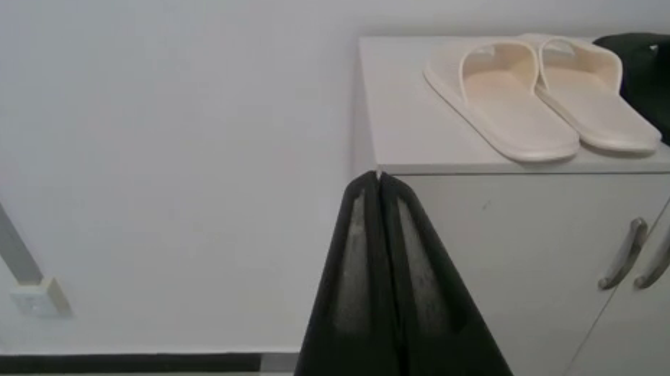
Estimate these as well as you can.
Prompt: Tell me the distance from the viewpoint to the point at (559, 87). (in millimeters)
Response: 411

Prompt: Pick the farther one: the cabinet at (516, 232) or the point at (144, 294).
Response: point at (144, 294)

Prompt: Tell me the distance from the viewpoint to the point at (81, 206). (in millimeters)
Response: 699

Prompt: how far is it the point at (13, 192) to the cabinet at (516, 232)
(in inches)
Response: 26.7

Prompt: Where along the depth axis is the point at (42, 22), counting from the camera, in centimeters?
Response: 54.2

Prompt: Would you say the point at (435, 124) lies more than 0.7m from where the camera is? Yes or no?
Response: No

